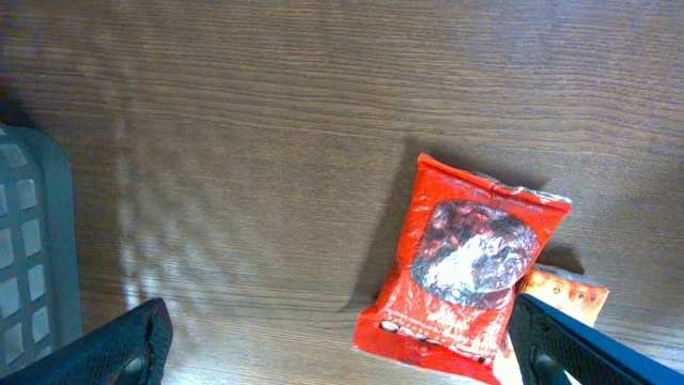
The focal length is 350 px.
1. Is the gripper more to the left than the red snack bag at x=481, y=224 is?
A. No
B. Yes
B
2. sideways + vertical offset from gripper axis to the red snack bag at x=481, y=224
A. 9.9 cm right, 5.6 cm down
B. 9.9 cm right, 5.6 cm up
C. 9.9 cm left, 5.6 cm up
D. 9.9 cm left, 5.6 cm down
A
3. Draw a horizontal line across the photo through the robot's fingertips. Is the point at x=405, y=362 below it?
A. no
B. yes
B
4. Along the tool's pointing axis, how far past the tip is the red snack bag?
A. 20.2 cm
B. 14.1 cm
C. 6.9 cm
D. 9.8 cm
B
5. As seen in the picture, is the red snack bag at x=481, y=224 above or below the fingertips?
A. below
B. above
B
